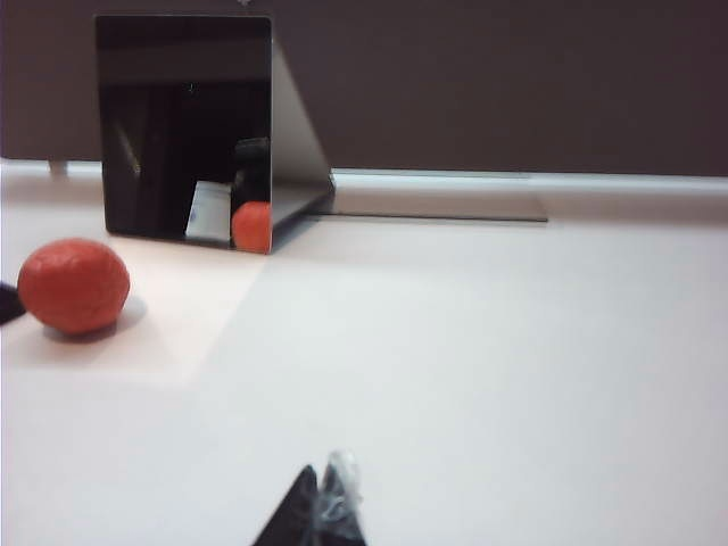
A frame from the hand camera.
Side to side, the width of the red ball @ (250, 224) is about 4.2 cm.
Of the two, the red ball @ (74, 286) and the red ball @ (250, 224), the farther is the red ball @ (250, 224).
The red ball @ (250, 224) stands 4.7 cm high.
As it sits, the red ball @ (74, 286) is 6.9 cm tall.
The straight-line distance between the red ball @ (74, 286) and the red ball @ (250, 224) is 18.9 cm.
